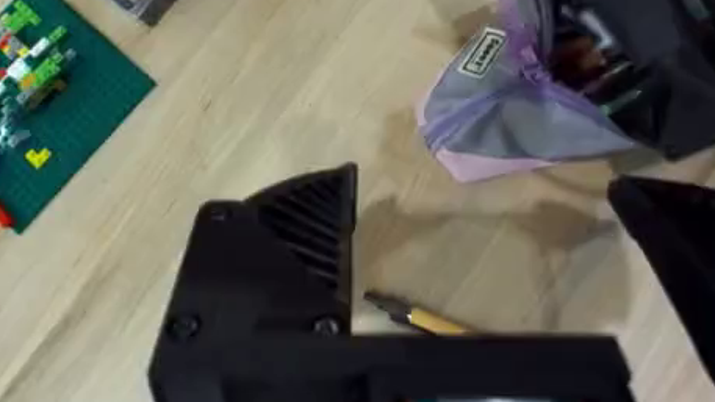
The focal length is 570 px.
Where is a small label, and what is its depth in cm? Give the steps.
Pixel: (481, 58)
Opposite edges: (469, 76), (498, 31)
Size in pixels = √((498 - 469)² + (76 - 31)²) = 54 px
Actual size ≈ 3.6 cm
Distance from the camera = focal length × actual size / size in pixels = 570 × 3.6 / 54 = 38.0 cm
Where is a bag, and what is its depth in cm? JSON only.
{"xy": [506, 122], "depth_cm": 35.8}
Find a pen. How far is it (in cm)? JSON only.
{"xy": [404, 312], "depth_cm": 39.6}
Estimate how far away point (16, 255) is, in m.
0.45
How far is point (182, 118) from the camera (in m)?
0.46
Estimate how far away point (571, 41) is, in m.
0.39
